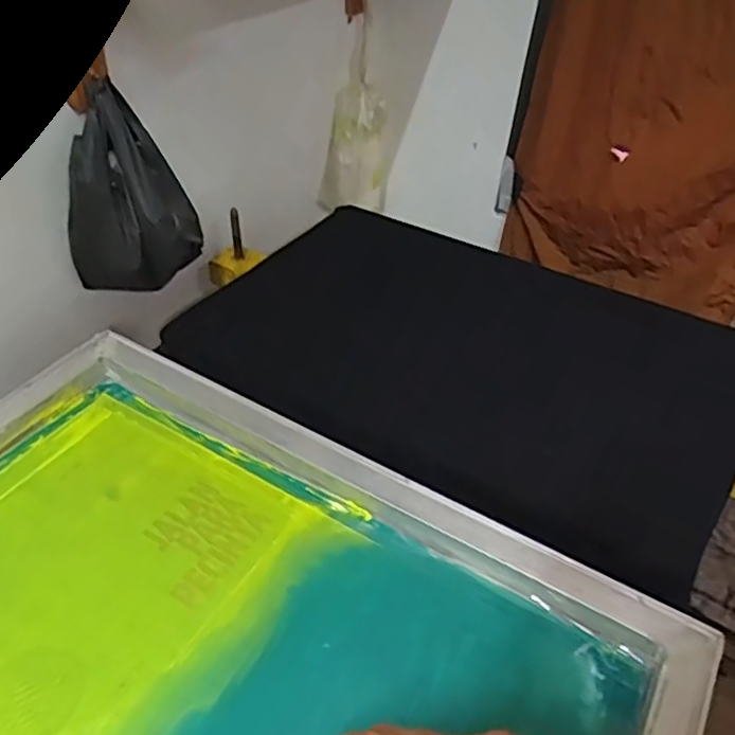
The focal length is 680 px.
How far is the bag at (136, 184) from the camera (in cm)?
80.1
